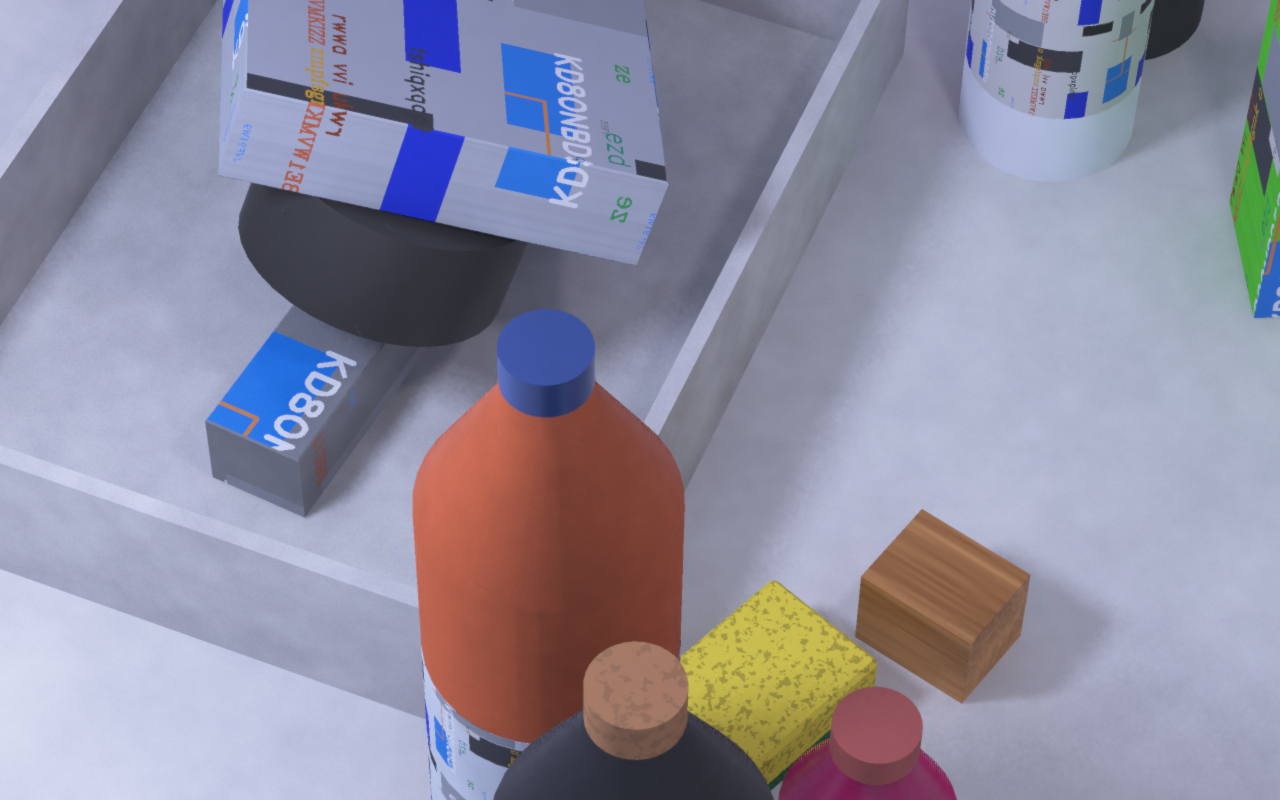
depth to the block located at (941,605) ... 1.39m
lens-to-bottle located at (537,551) distance ... 1.15m
depth of the point at (946,34) ... 1.63m
